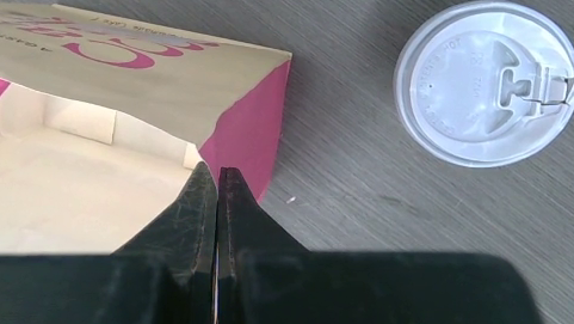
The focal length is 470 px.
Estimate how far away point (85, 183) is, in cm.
33.3
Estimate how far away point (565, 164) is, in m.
0.33
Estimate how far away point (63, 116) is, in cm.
40.2
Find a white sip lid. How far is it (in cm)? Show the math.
Location: (488, 78)
Edges: (427, 23), (547, 144)
Apparent span = √((547 − 427)² + (144 − 23)²) = 170 px
Real span ≈ 8.8 cm
Distance = focal length × real span ÷ apparent span = 470 × 8.8 ÷ 170 = 24.3 cm
